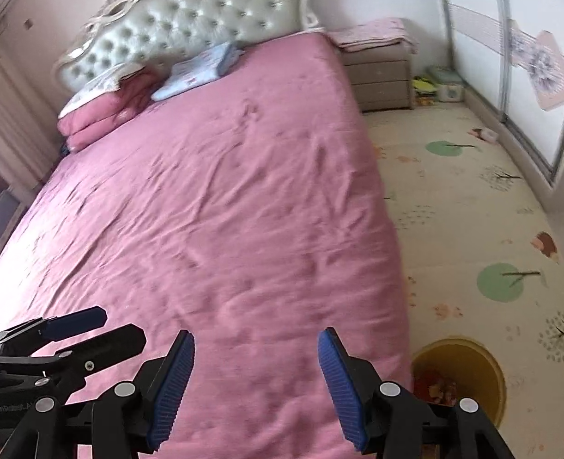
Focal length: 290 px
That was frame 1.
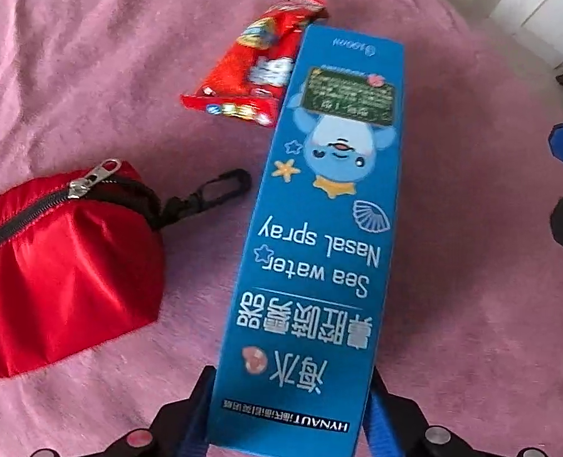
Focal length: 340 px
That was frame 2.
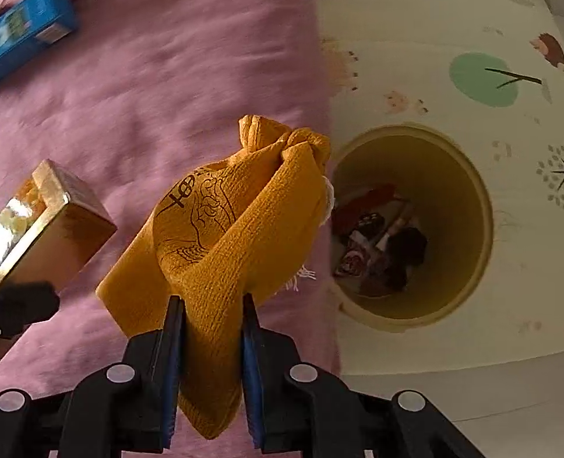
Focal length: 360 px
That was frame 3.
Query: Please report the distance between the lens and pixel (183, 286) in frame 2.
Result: I'd estimate 0.15 m.
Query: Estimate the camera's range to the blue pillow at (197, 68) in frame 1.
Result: 1.41 m or so.
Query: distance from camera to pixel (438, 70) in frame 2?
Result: I'd say 0.20 m.
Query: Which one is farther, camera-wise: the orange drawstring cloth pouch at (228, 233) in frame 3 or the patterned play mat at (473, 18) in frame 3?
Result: The patterned play mat is further.
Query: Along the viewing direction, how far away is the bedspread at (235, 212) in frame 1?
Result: Depth: 0.56 m.
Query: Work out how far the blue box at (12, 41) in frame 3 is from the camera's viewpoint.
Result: Its depth is about 0.23 m.
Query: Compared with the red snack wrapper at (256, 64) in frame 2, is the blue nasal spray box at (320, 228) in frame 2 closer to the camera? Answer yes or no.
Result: yes
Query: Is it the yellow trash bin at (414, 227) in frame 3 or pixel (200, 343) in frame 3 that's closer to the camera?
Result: The closer one is pixel (200, 343) in frame 3.
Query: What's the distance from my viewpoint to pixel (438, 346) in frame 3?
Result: The depth is 0.71 m.
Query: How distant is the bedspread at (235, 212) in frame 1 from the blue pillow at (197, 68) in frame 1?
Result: That's roughly 1.30 m.
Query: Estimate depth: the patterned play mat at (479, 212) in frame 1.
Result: I'd say 0.97 m.
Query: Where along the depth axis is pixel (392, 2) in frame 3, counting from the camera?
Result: Looks like 0.80 m.
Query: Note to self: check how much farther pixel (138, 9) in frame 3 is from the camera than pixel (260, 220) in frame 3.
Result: Looks like 0.15 m.
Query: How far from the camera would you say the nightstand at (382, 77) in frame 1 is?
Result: Roughly 1.42 m.
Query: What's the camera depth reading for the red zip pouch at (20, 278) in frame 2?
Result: The camera is 0.12 m from the red zip pouch at (20, 278) in frame 2.
